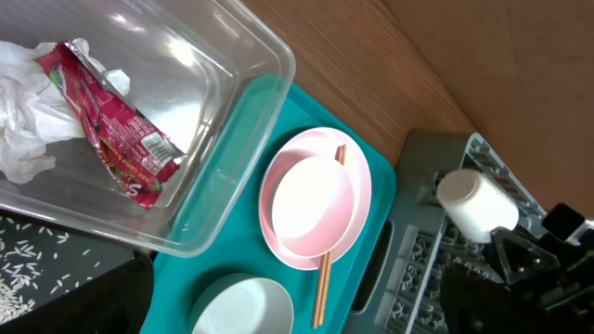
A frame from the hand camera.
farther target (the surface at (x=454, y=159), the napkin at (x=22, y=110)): The surface at (x=454, y=159).
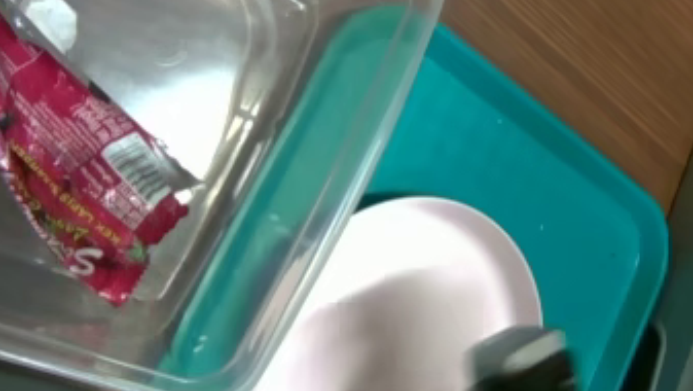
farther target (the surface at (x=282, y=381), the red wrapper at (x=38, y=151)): The surface at (x=282, y=381).
